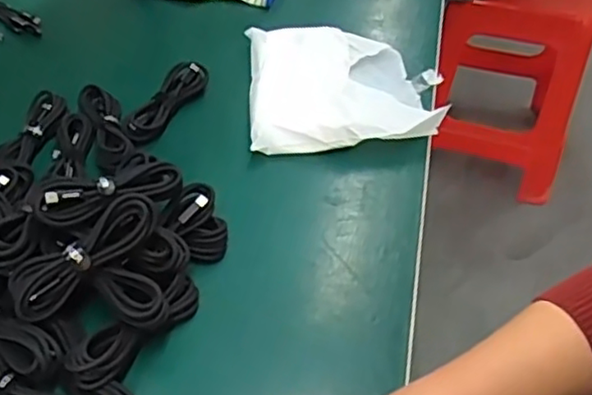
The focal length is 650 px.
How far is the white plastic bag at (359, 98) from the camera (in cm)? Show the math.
Edges: (249, 117), (449, 107)
Real span ≈ 19.5 cm
Span in the image = √((449 − 249)² + (117 − 107)²) = 200 px
Distance from the camera = focal length × real span ÷ span in the image = 650 × 19.5 ÷ 200 = 63.4 cm
